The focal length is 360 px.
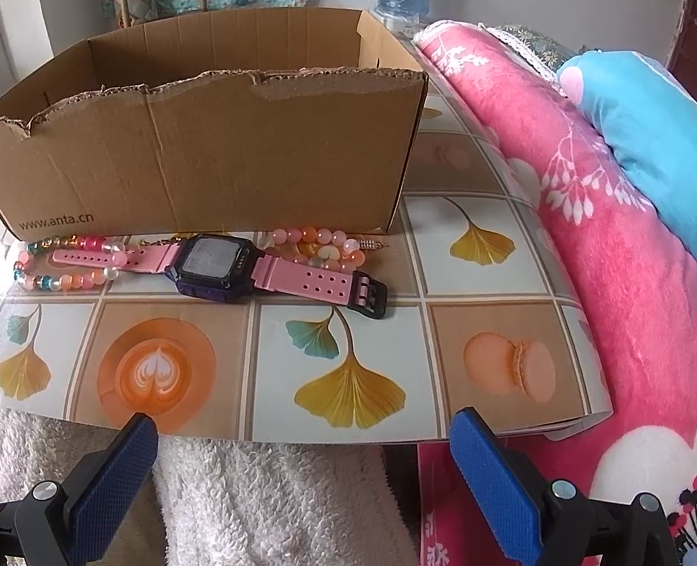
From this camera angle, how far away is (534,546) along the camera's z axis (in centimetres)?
5.4

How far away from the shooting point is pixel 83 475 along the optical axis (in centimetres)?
6.0

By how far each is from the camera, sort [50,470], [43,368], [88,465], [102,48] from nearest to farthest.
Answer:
1. [88,465]
2. [50,470]
3. [43,368]
4. [102,48]

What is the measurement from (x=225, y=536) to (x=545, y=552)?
15.3cm

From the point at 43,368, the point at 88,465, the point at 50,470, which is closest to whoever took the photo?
the point at 88,465

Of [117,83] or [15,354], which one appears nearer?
[15,354]

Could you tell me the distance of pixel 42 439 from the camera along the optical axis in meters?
0.138

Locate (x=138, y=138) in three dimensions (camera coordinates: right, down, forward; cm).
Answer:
(-11.0, -8.2, 16.0)

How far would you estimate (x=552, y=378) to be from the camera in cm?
18.8

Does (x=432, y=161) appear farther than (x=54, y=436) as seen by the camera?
Yes

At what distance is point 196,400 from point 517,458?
145 millimetres

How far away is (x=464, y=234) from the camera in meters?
0.256

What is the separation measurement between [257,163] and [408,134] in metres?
0.084

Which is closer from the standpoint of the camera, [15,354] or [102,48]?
[15,354]

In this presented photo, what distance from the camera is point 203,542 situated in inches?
5.43

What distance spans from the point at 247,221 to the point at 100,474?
183 millimetres

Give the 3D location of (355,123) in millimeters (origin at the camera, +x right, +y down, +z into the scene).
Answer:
(6, -83, 174)

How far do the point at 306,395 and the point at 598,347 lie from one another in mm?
236

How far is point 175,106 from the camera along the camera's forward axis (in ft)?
0.488

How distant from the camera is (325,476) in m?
0.164

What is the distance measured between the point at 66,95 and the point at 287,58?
237 millimetres

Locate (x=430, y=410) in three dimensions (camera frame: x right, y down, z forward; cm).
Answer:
(4.3, 6.4, 17.3)

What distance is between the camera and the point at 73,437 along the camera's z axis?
0.150 m
